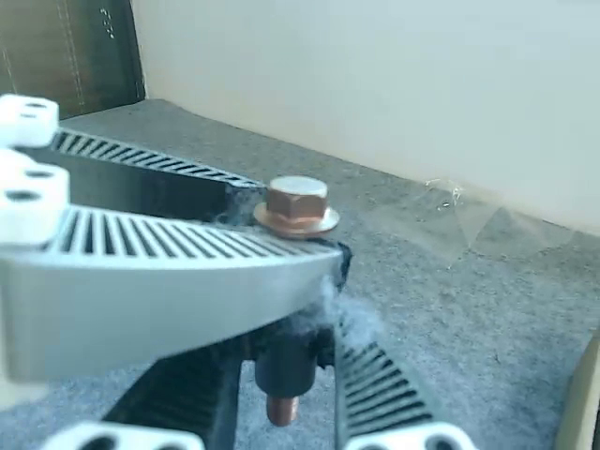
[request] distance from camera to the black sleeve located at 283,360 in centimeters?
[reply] Around 11.7 cm
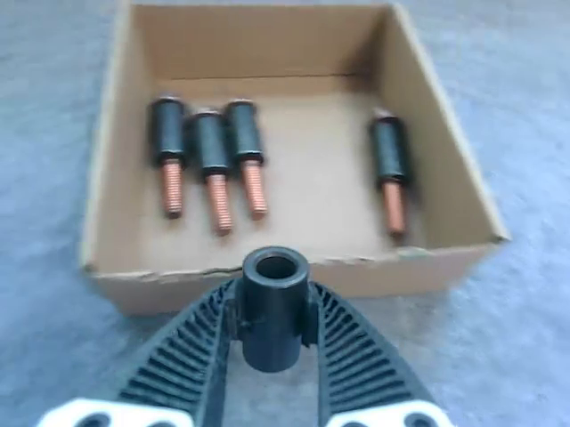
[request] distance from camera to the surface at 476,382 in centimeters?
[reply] Around 17.2 cm
